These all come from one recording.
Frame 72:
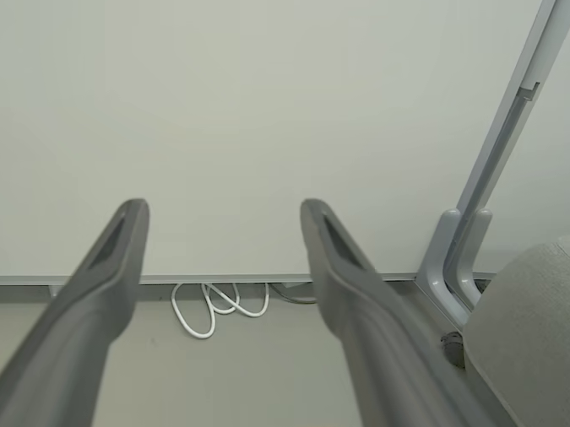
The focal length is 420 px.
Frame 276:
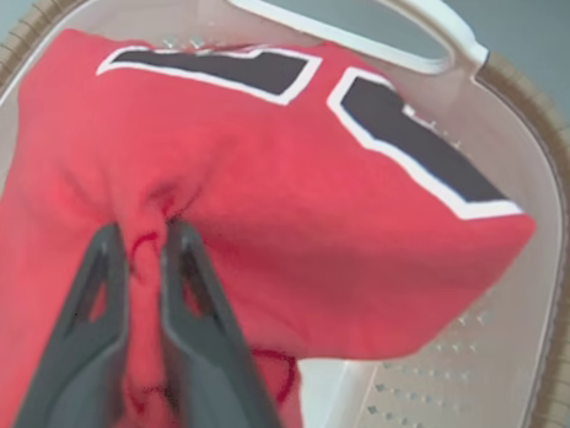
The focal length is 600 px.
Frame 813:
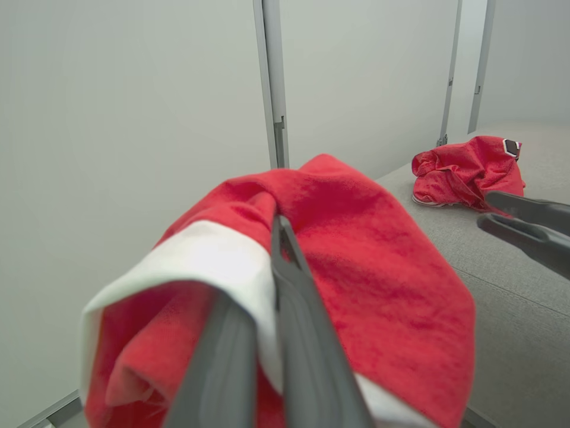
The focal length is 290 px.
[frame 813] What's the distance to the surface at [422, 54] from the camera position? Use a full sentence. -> The camera's distance to the surface at [422, 54] comes out to 1146 mm.
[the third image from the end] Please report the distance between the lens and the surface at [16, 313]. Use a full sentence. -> The distance from the camera to the surface at [16, 313] is 707 mm.
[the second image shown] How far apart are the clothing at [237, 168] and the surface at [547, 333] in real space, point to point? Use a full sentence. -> A straight line from the clothing at [237, 168] to the surface at [547, 333] would be 165 mm long.
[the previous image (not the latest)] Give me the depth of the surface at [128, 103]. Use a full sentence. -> The camera sees the surface at [128, 103] at a depth of 110 mm.
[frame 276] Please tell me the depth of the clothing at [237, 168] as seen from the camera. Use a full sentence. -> In camera coordinates, the clothing at [237, 168] has a depth of 103 mm.
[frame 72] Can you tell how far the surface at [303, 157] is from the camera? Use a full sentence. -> Relative to the camera, the surface at [303, 157] sits at a depth of 703 mm.
